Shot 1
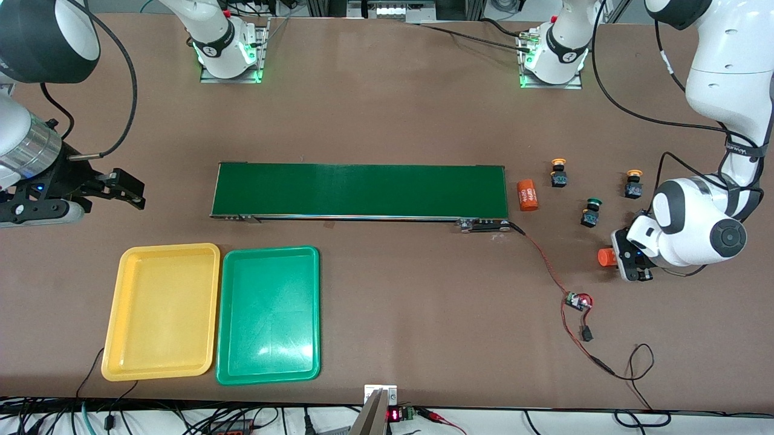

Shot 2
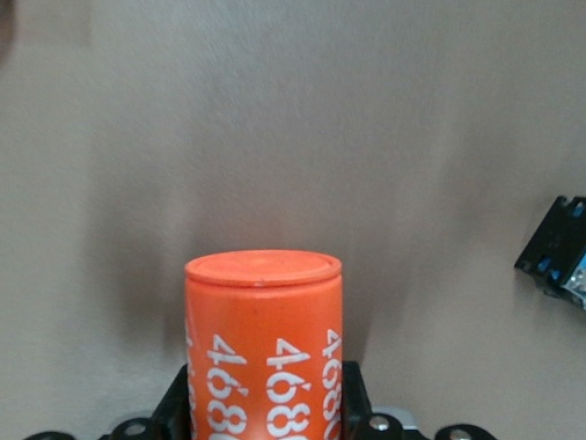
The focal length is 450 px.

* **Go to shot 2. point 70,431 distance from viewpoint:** 15.8 cm.
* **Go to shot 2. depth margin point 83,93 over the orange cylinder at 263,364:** 2.7 cm.
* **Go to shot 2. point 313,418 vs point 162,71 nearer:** Point 313,418.
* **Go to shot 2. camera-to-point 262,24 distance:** 14.8 cm.
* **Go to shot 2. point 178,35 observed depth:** 14.6 cm.
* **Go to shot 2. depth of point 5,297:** 15.0 cm.
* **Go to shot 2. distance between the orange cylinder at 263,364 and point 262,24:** 10.7 cm.
